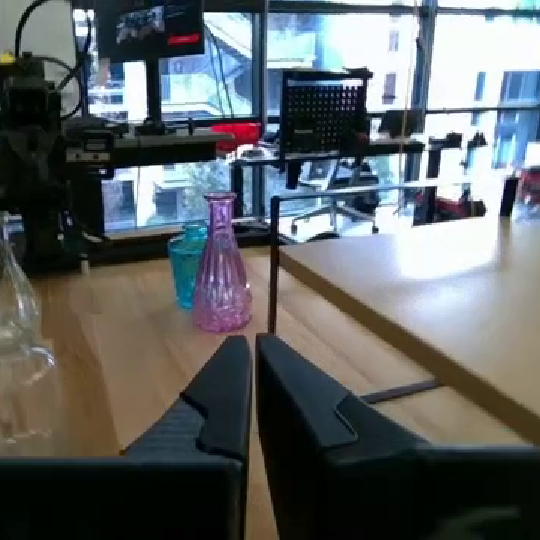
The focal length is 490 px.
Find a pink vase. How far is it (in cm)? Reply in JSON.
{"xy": [221, 293], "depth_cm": 52.5}
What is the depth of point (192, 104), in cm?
358.7
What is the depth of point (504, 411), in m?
0.17
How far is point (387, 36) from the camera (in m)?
3.81
